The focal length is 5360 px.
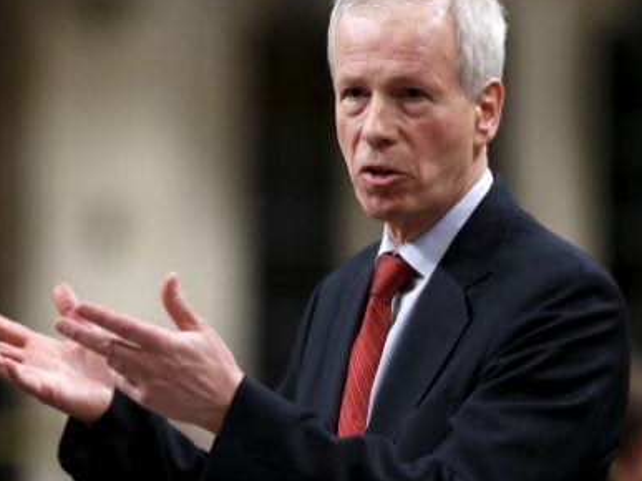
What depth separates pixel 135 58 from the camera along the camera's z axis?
24768 mm

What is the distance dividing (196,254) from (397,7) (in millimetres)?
18201

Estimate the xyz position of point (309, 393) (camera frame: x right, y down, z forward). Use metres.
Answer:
(-0.02, 0.21, 7.28)

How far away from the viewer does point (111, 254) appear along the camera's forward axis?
2466 centimetres

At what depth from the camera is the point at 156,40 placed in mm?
24814

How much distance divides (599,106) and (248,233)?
1.82 metres

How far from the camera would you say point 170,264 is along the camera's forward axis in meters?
24.7

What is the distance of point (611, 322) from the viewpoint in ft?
22.1

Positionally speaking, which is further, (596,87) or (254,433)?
(596,87)

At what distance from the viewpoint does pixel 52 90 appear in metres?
24.6

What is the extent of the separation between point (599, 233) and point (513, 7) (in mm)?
1185

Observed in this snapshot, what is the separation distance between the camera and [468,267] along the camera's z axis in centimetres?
692

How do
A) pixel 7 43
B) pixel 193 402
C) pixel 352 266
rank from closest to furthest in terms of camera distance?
pixel 193 402
pixel 352 266
pixel 7 43

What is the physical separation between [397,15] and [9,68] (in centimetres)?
1798

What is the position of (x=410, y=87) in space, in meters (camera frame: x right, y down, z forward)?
(0.11, -0.19, 6.77)

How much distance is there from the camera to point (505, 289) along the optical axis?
682 cm

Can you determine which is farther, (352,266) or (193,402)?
(352,266)

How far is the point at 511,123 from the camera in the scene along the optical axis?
25.4 metres

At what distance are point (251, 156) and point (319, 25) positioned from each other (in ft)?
2.33

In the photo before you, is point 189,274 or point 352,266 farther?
point 189,274

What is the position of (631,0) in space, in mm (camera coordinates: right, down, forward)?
(1500, -1159, 25888)

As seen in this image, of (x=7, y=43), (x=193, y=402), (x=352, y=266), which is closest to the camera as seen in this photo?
(x=193, y=402)

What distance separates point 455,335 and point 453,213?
275 mm
